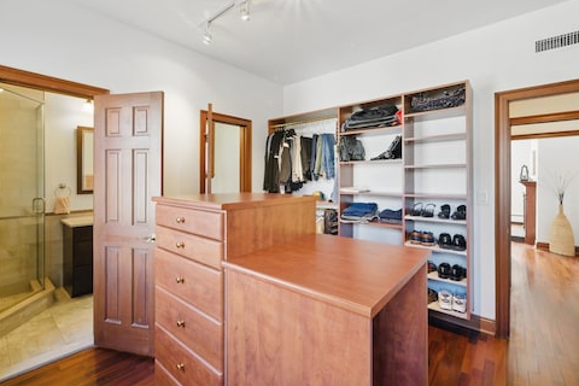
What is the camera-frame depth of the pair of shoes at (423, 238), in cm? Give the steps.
Edges: (409, 236), (435, 239)
True size parallel to the image plane ≈ 26.1 cm
Size in the image = √((435 − 409)² + (239 − 236)²) = 26 px
Focal length ≈ 270 px
Depth = focal length × true size ÷ size in the image = 270 × 26.1 ÷ 26 = 271.0 cm
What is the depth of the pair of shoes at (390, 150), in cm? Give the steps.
Edges: (373, 160), (401, 135)
True size parallel to the image plane ≈ 39.9 cm
Size in the image = √((401 − 373)² + (160 − 135)²) = 38 px
Depth = focal length × true size ÷ size in the image = 270 × 39.9 ÷ 38 = 283.5 cm
